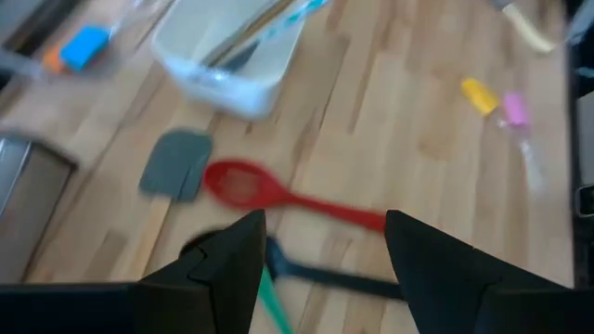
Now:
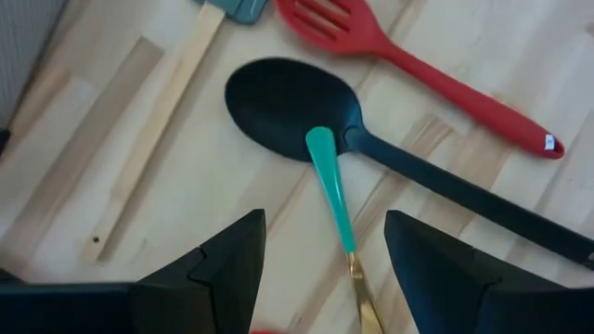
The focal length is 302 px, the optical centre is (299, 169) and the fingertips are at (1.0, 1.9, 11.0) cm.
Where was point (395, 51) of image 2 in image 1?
[296, 196]
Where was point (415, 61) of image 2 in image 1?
[312, 199]
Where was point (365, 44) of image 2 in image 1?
[274, 197]
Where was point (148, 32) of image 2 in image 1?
[115, 225]
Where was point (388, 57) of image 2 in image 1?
[292, 201]
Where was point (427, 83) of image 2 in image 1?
[323, 213]
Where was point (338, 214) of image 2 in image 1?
[283, 329]
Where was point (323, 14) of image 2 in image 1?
[241, 184]
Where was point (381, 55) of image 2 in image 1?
[287, 200]
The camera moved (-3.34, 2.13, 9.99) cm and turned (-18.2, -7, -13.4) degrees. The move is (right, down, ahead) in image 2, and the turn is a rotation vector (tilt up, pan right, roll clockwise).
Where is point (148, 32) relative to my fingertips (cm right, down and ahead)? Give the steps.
Same point in image 1: (115, 225)
Lens distortion: small
With the camera's turn undone = (115, 225) rotated by (18.2, 7, 13.4) degrees = (164, 91)
Parallax in y = 91 − 32 = 59 px
Pixels from centre = 91 − 169 = -78 px
Depth = (focal length × move down − pixels from centre × move ahead) / parallax = (302 × 2.13 − (-78) × 9.99) / 59 = (643.26 − (-779.22)) / 59 = 1422.48 / 59 = 24.1 cm
Right of the camera ≈ -12.2 cm
Down from the camera ≈ -11.2 cm
Offset = (right, down, depth) − fingertips = (-12.2, -11.2, 24.1) − (1.0, 1.9, 11.0) = (-13.2, -13.1, 13.1) cm
Between the fingers? no
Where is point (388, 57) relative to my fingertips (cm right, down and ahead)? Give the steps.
Same point in image 1: (292, 201)
Lens distortion: small
With the camera's turn undone = (292, 201) rotated by (18.2, 7, 13.4) degrees = (333, 107)
Parallax in x = 333 − 388 = -55 px
Pixels from centre = 333 − 299 = 34 px
Depth = (focal length × move right − pixels from centre × move ahead) / parallax = (302 × (-3.34) − 34 × 9.99) / (-55) = (-1008.68 − 339.66) / (-55) = -1348.34 / (-55) = 24.5 cm
Right of the camera = (x − centre x) × depth / focal length = (388 − 299) × 24.5 / 302 = 7.2 cm
Down from the camera = (y − centre y) × depth / focal length = (57 − 169) × 24.5 / 302 = -9.1 cm
Offset = (right, down, depth) − fingertips = (7.2, -9.1, 24.5) − (1.0, 1.9, 11.0) = (6.2, -11.0, 13.5) cm
Between the fingers? no
